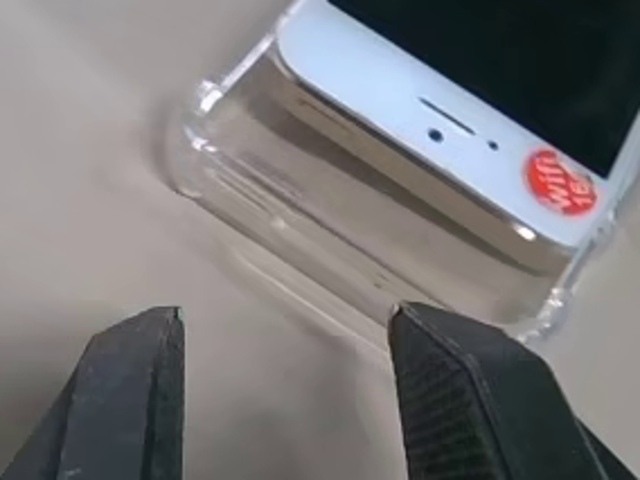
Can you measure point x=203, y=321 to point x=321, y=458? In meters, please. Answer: 0.023 m
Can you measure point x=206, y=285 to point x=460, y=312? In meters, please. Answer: 0.036 m
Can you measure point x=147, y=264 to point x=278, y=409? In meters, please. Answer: 0.025 m
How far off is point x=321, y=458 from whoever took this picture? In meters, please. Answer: 0.104 m
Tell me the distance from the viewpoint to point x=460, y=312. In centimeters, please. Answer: 12.5 cm
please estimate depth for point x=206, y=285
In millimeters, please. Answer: 116 mm
